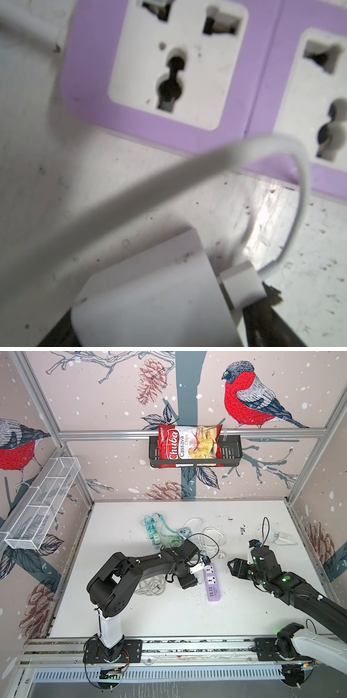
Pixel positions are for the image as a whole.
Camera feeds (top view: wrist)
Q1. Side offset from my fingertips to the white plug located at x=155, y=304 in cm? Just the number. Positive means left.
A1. 0.4

